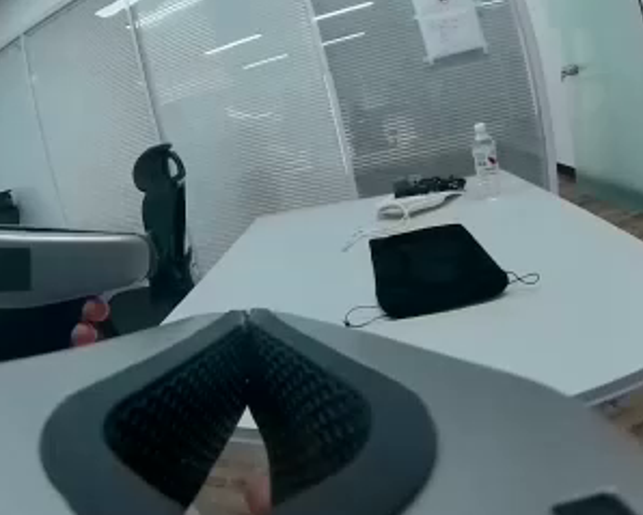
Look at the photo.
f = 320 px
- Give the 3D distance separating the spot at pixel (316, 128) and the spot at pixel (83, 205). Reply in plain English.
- Measured point to point, the spot at pixel (316, 128) and the spot at pixel (83, 205) are 180.8 cm apart.
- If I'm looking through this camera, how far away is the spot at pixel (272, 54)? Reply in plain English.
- The estimated depth of the spot at pixel (272, 54) from the camera is 147.0 cm.
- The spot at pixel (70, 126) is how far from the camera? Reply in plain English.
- The spot at pixel (70, 126) sits 172.8 cm from the camera.
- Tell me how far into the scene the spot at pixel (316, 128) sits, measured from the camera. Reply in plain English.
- Looking through the camera, the spot at pixel (316, 128) is about 163.2 cm away.
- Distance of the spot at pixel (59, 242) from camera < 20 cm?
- Yes
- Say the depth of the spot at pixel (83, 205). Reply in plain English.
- Relative to the camera, the spot at pixel (83, 205) sits at a depth of 198.8 cm.
